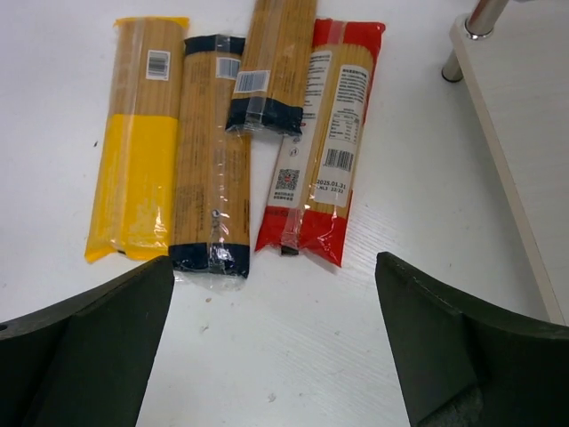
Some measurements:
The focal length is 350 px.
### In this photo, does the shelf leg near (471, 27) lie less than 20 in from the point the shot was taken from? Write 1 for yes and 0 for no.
1

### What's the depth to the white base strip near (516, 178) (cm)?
29.6

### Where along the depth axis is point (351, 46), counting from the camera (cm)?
39.0

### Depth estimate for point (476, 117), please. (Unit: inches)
15.3

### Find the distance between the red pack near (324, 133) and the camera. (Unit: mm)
362

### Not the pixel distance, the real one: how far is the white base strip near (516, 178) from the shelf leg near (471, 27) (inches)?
6.1

